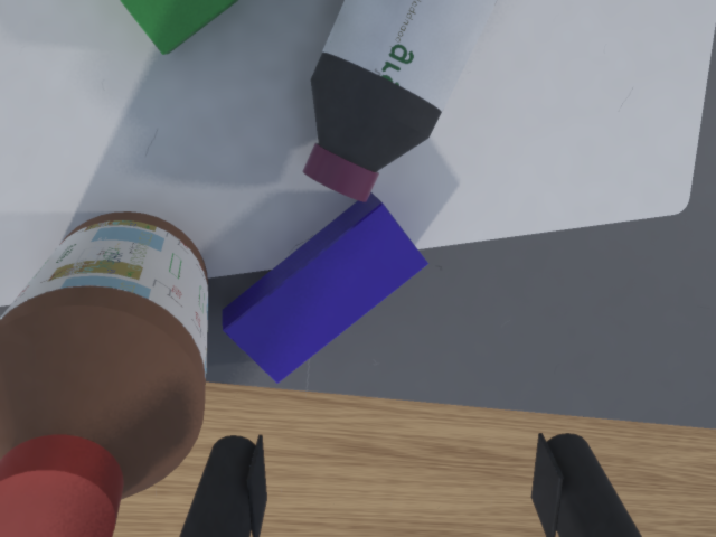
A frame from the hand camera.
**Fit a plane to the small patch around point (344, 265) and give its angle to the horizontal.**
approximately 0°

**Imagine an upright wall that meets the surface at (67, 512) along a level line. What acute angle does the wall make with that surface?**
approximately 90°

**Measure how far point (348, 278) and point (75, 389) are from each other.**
approximately 13.8 centimetres

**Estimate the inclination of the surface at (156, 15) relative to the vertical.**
approximately 90°

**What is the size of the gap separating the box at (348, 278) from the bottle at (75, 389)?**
approximately 0.9 centimetres

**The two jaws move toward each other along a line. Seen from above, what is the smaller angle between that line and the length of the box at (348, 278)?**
approximately 36°

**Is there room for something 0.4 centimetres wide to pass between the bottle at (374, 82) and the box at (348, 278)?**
yes

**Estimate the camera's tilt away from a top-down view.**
approximately 24°

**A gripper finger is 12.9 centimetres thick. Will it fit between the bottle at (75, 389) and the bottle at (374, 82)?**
no

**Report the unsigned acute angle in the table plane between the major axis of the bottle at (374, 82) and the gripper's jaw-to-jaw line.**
approximately 63°

